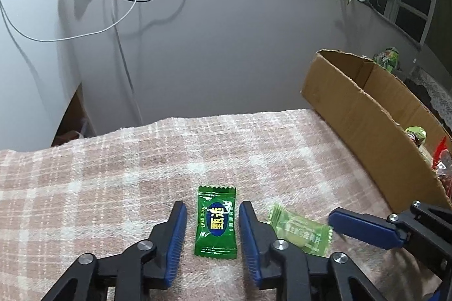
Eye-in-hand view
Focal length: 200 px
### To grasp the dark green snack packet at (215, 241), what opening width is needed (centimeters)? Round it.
Something like 2 cm.

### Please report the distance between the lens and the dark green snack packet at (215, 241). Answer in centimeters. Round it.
Its depth is about 11 cm.

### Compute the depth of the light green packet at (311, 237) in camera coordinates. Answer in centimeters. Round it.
Depth: 11 cm.

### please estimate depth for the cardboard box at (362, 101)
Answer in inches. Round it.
Maybe 5 in.

